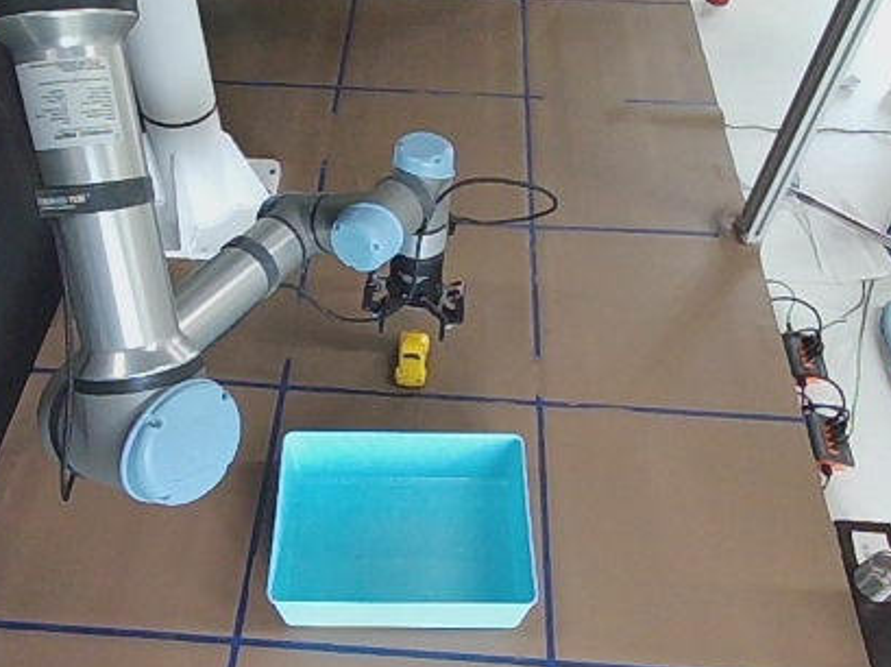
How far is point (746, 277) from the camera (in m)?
1.394
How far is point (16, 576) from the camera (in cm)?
107.2
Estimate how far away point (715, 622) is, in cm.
103.9
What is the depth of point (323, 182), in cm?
153.2
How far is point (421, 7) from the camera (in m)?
1.894
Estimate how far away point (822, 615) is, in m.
1.044
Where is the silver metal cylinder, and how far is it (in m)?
(887, 574), 1.091 m
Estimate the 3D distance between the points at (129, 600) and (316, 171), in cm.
89.5
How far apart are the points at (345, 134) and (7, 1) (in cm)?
110.1
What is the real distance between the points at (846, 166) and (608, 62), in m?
0.556
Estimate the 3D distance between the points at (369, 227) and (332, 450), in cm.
33.0
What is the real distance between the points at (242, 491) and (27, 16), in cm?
69.6
